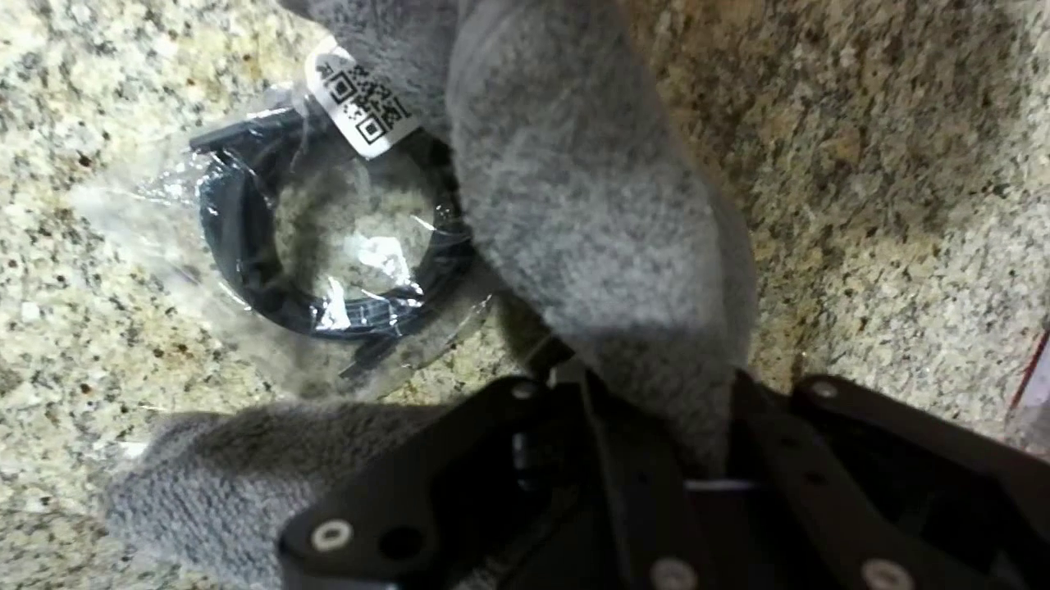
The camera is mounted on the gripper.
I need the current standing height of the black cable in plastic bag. About 26 millimeters
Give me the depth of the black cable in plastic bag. About 267 millimeters
